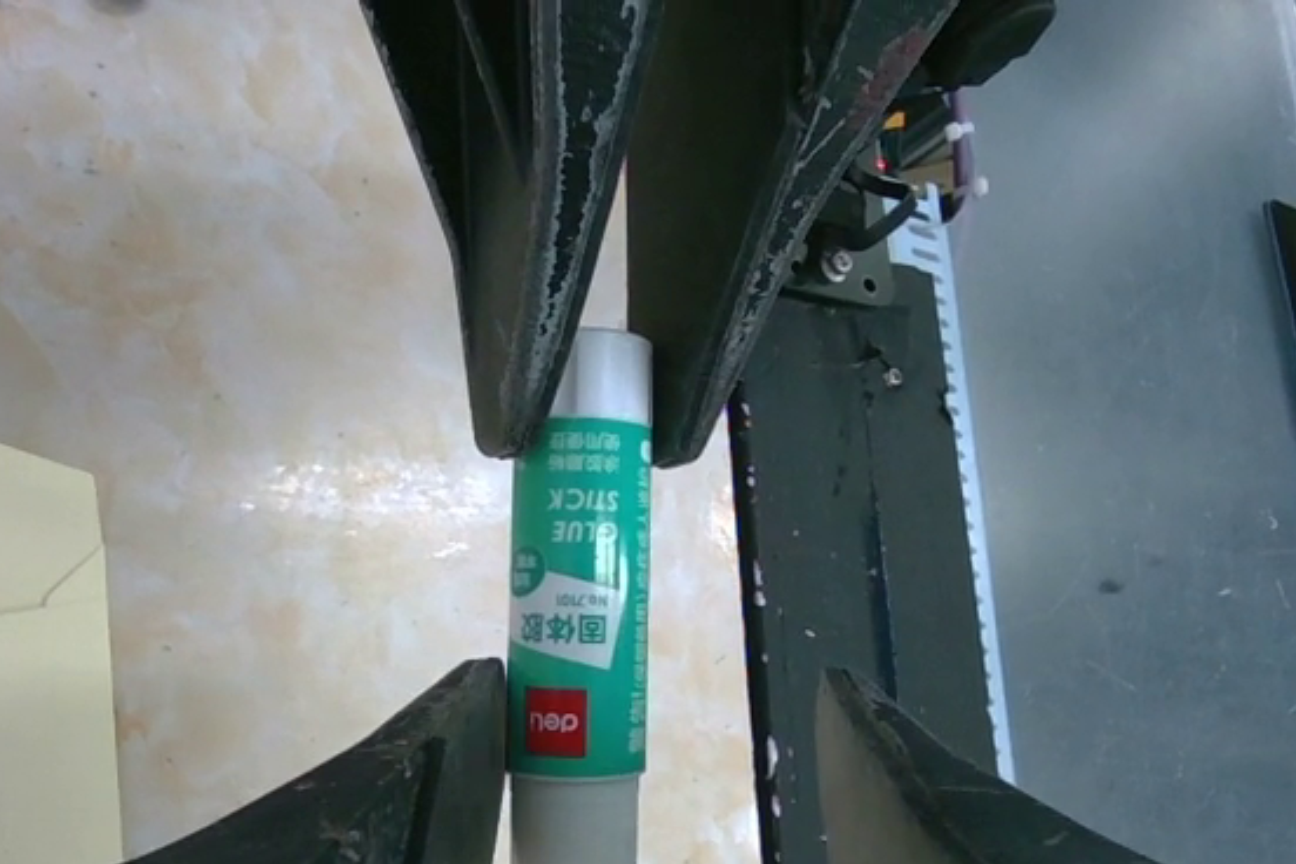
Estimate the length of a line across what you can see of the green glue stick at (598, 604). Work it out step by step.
True span ≈ 1.8 cm
Endpoints: (511, 603), (647, 605)
Apparent span = √((647 - 511)² + (605 - 603)²) = 136 px
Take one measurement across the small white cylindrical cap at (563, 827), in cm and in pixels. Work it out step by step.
True span ≈ 1.6 cm
Endpoints: (513, 827), (637, 827)
Apparent span = 637 - 513 = 124 px
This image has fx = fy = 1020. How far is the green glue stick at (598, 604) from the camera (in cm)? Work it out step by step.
Depth = focal length · true span / apparent span = 1020 · 1.8 / 136 = 13.5 cm
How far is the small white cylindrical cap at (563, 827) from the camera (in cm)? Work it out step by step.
Depth = focal length · true span / apparent span = 1020 · 1.6 / 124 = 13.2 cm
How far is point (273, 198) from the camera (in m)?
0.32
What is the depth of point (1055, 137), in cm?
55.1
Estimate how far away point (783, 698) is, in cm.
38.1
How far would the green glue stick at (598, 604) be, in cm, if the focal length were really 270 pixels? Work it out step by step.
Depth = focal length · true span / apparent span = 270 · 1.8 / 136 = 3.6 cm
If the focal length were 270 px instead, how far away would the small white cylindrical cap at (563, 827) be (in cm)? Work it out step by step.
Depth = focal length · true span / apparent span = 270 · 1.6 / 124 = 3.5 cm
